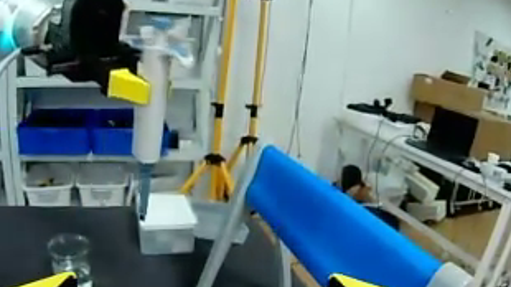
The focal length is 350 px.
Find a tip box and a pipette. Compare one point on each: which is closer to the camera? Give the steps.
Tip box: pixel (165, 225), depth ≈ 61.6 cm
Pipette: pixel (149, 101), depth ≈ 31.3 cm
Compare the depths: 31.3 < 61.6
Closer: pipette
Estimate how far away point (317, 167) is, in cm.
289.1
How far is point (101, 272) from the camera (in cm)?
55.7
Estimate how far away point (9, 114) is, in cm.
169.9
